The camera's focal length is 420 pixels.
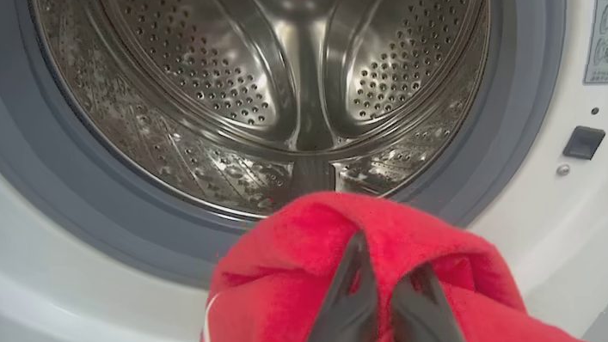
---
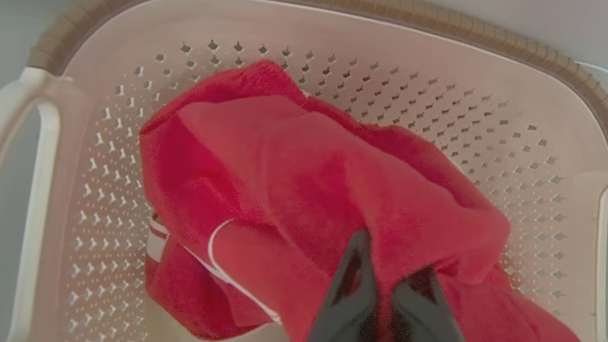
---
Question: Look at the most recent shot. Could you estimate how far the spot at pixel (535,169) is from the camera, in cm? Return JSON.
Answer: {"answer_cm": 25.6}

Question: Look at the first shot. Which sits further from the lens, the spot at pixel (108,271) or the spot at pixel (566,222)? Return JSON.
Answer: {"answer": "spot at pixel (108,271)"}

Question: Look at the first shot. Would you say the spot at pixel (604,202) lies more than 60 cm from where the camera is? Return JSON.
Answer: {"answer": false}

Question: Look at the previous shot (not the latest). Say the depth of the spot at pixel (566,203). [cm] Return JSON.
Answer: {"answer_cm": 27.3}

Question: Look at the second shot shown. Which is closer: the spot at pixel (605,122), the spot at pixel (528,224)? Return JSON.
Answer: {"answer": "spot at pixel (605,122)"}

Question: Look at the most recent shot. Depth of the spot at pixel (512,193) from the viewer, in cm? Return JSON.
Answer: {"answer_cm": 27.0}

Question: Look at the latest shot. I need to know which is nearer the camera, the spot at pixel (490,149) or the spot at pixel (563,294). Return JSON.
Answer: {"answer": "spot at pixel (563,294)"}

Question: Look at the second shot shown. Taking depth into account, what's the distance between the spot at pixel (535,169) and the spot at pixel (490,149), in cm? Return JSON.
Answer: {"answer_cm": 3.6}

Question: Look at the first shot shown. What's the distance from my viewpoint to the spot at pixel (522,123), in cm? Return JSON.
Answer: {"answer_cm": 24.5}

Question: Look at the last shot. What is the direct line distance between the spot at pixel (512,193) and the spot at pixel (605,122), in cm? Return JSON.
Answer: {"answer_cm": 7.6}

